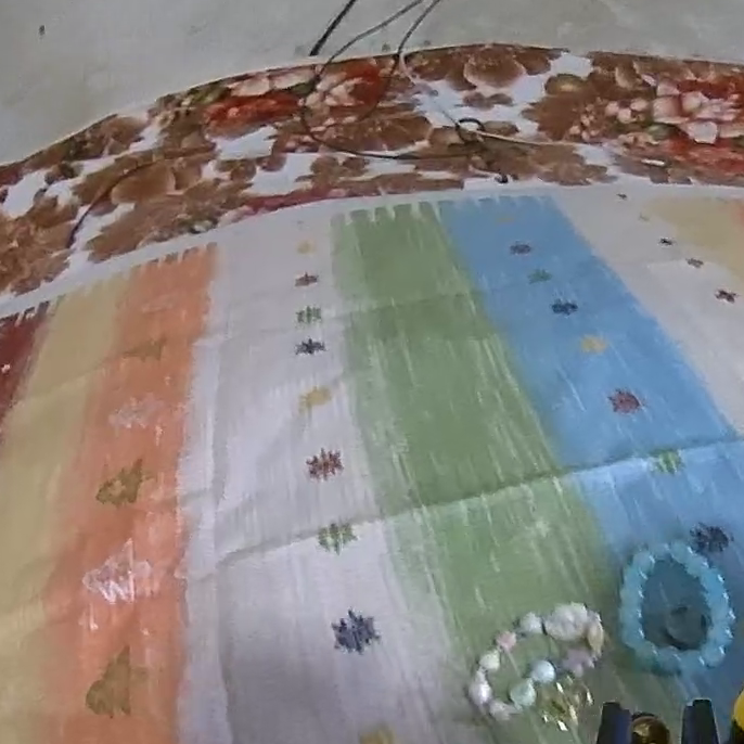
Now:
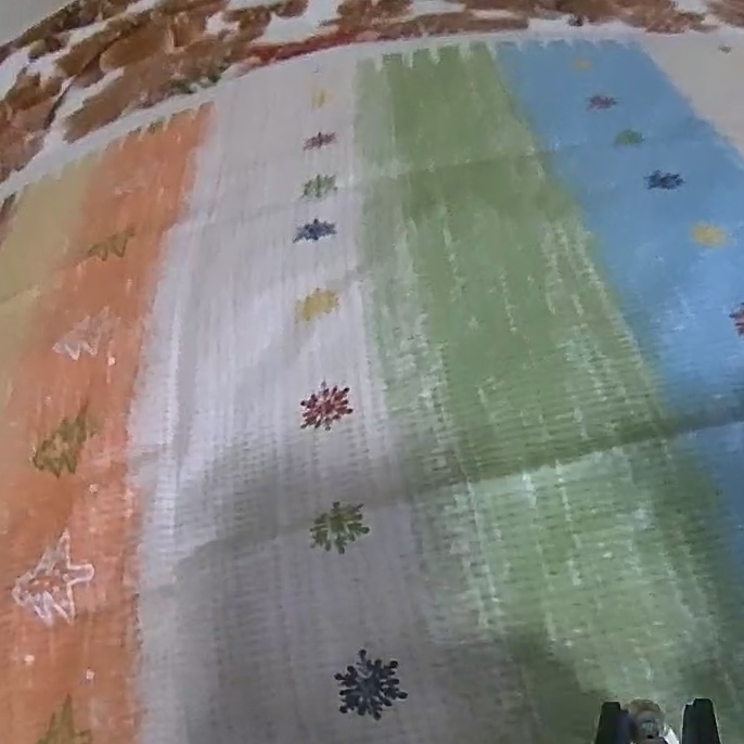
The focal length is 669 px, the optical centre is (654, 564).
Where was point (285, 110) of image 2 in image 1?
[277, 254]
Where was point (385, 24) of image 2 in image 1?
[350, 182]
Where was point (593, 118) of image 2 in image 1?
[513, 262]
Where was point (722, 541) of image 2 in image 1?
[598, 542]
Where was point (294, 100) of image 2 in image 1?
[284, 246]
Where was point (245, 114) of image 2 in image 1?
[245, 255]
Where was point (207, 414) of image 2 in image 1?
[238, 469]
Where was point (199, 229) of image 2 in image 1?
[219, 343]
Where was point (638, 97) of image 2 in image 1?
[548, 243]
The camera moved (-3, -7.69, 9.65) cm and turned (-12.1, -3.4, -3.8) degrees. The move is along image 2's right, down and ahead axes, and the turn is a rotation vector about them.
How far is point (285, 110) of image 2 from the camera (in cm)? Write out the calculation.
Same point in image 1: (277, 254)
Lens distortion: too large to triangulate
Depth ≈ 32.8 cm
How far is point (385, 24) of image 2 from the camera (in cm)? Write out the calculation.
Same point in image 1: (350, 182)
Lens distortion: too large to triangulate
Depth ≈ 40.3 cm
